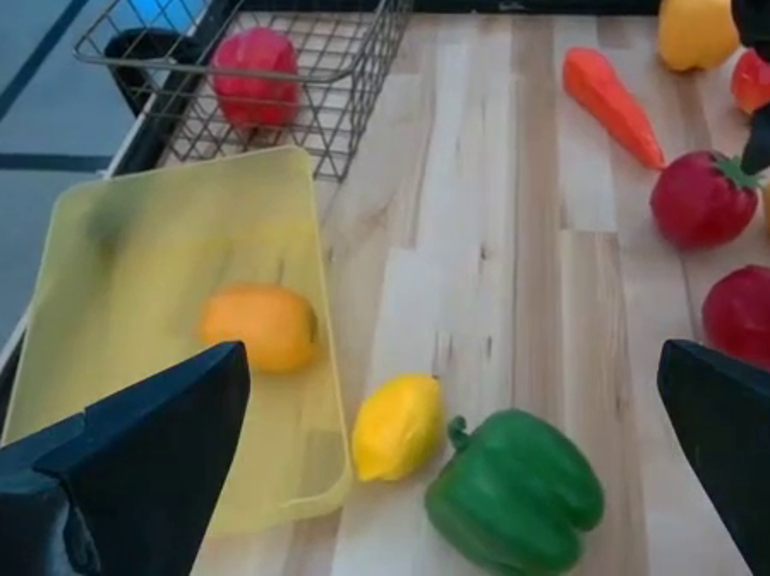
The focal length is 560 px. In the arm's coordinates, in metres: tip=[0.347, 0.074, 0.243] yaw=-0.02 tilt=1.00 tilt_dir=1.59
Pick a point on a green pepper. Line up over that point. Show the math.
Green pepper: pixel (513, 498)
Going straight down, the gripper lands: below the image
Offset right in the image ≈ 0.031 m
Offset up in the image ≈ 0.024 m
Image right, in the arm's axes = (cos(yaw), sin(yaw)) = (cos(-0.02), sin(-0.02)) = (1.000, -0.020)
Image up, in the arm's axes = (-sin(yaw), cos(yaw)) = (0.020, 1.000)
Move = offset right × image right + offset up × image up = 0.031 × (1.000, -0.020) + 0.024 × (0.020, 1.000) = (0.031, 0.023) m
New position = tip + move = (0.347, 0.074) + (0.031, 0.023) = (0.378, 0.097) m
Length of the move = √(0.031² + 0.023²) = 0.039 m
Lined up before the move (within 0.02 m)? 0.039 ≥ 0.02, so no
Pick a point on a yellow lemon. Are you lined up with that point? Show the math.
Yellow lemon: pixel (400, 420)
Going straight down, the gripper lands: below the image
Offset right in the image ≈ -0.025 m
Offset up in the image ≈ 0.074 m
Image right, in the arm's axes = (cos(yaw), sin(yaw)) = (cos(-0.02), sin(-0.02)) = (1.000, -0.020)
Image up, in the arm's axes = (-sin(yaw), cos(yaw)) = (0.020, 1.000)
Move = offset right × image right + offset up × image up = -0.025 × (1.000, -0.020) + 0.074 × (0.020, 1.000) = (-0.024, 0.074) m
New position = tip + move = (0.347, 0.074) + (-0.024, 0.074) = (0.323, 0.148) m
Length of the move = √((-0.024)² + 0.074²) = 0.078 m
Lined up (within 0.02 m)? 0.078 ≥ 0.02, so no
